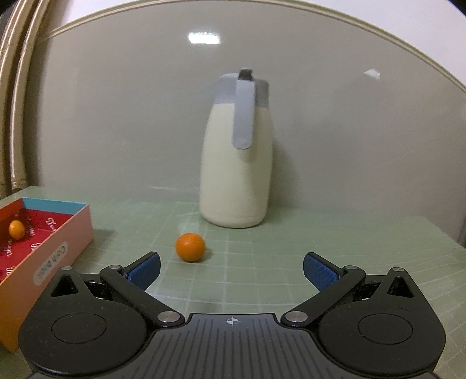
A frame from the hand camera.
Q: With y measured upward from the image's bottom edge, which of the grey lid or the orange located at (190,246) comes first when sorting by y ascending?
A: The orange.
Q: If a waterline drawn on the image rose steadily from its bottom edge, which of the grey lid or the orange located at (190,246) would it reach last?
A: The grey lid.
